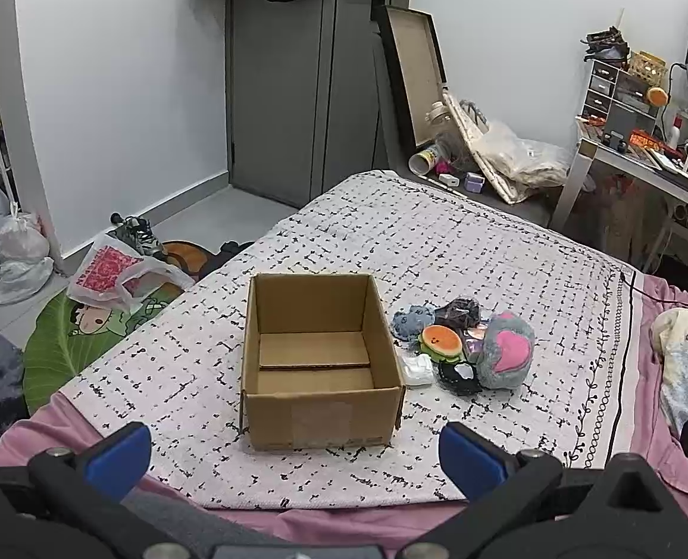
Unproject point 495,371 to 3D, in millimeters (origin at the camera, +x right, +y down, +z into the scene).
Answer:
(179, 104, 493)

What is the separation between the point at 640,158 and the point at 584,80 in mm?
430

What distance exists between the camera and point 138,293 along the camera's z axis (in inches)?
48.69

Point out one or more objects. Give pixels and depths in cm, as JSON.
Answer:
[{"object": "open brown cardboard box", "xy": [323, 361], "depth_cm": 55.0}]

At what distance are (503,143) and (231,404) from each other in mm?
995

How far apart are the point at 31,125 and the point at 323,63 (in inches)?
40.14

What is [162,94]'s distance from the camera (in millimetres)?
1452

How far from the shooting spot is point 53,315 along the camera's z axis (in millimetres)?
1161

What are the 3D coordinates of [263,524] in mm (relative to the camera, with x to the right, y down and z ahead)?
(-70, 222, 357)

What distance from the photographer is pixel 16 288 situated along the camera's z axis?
117.3 centimetres

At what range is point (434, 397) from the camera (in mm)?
512

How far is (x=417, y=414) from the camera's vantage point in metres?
0.492

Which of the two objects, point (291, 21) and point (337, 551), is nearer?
point (337, 551)

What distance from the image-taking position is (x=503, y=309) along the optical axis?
666mm

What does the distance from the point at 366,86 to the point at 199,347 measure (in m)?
1.234

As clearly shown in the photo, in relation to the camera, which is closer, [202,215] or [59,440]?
[59,440]

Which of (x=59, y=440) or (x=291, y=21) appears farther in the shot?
(x=291, y=21)

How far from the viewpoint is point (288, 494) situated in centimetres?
39.0
